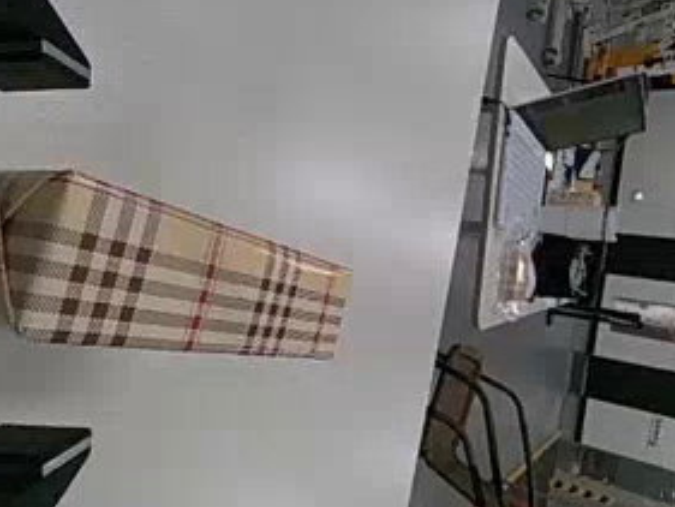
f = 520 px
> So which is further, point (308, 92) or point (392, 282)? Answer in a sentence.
Point (392, 282) is further away.
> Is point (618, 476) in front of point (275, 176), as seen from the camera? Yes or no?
No.
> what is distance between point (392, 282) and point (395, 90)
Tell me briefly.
roughly 6.2 inches
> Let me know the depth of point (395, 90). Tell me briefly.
About 16.3 inches from the camera.
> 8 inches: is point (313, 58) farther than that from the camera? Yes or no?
Yes.
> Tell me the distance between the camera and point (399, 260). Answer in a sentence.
Its depth is about 17.9 inches.
